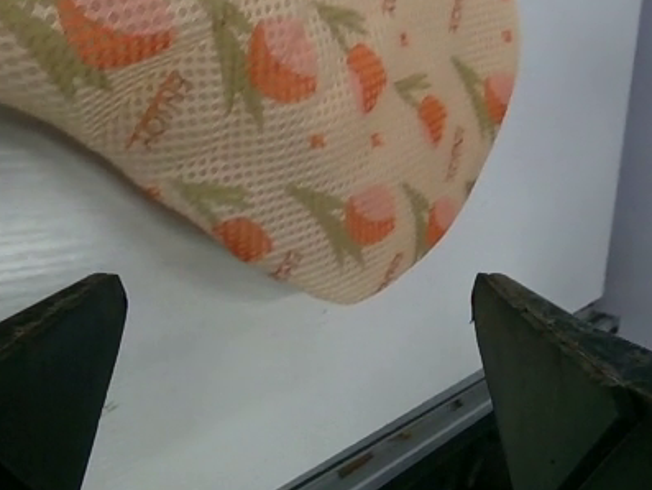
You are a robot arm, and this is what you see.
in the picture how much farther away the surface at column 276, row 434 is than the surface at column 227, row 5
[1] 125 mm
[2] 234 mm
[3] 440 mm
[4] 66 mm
1
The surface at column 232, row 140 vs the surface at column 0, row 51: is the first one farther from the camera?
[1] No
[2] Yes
2
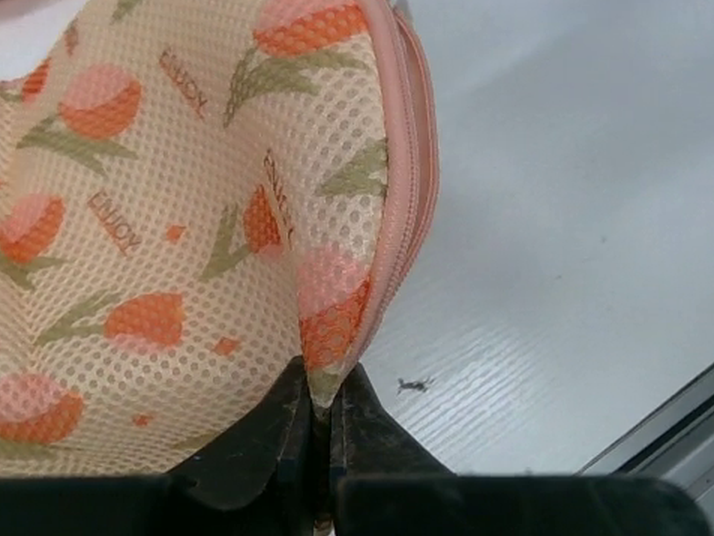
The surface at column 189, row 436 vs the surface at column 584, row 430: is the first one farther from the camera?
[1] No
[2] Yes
1
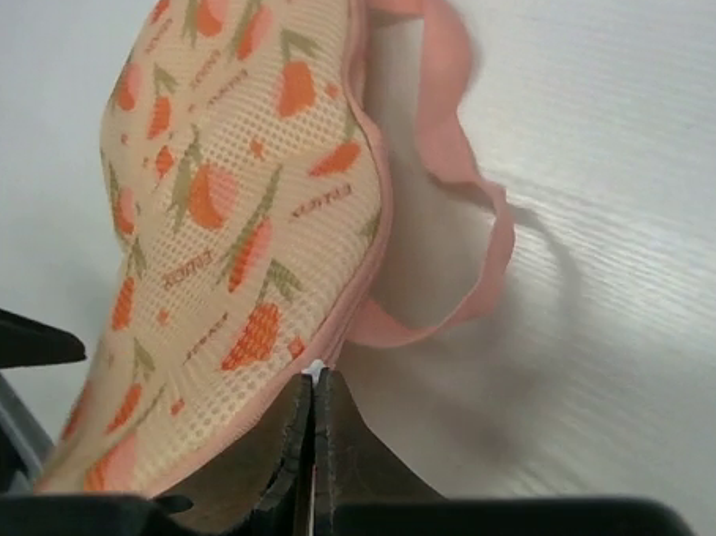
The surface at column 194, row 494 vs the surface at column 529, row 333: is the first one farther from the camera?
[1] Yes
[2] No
2
